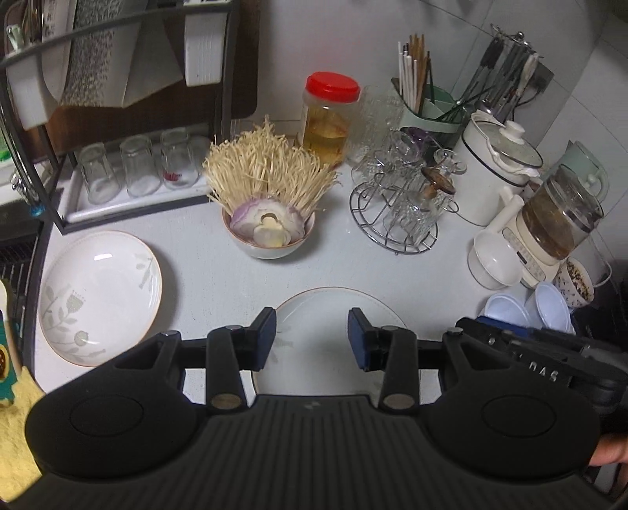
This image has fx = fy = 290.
<question>how far between the surface at (x=491, y=365) and the surface at (x=194, y=185)
(Unit: m)</question>
<answer>about 0.466 m</answer>
<question>Let me check the distance from the surface at (x=165, y=61) to the surface at (x=354, y=54). (Unit: m)</question>
<answer>about 0.345 m</answer>
<question>Compute the depth of the surface at (x=165, y=61) in camera coordinates. (Unit: m)</question>
<answer>about 0.259 m</answer>
<question>Check whether the surface at (x=491, y=365) lies at a greater depth than the surface at (x=247, y=340).</question>
<answer>no</answer>
<question>What's the z-distance of the surface at (x=194, y=185) from the camera? (Unit: m)</question>
<answer>about 0.444 m</answer>
<question>What's the z-distance of the surface at (x=324, y=180) from the camera? (Unit: m)</question>
<answer>about 0.381 m</answer>
<question>distance camera the surface at (x=354, y=54)
(Unit: m)</question>
<answer>about 0.455 m</answer>
<question>Give the depth of the surface at (x=307, y=176) relative to the camera. (Unit: m)</question>
<answer>about 0.376 m</answer>
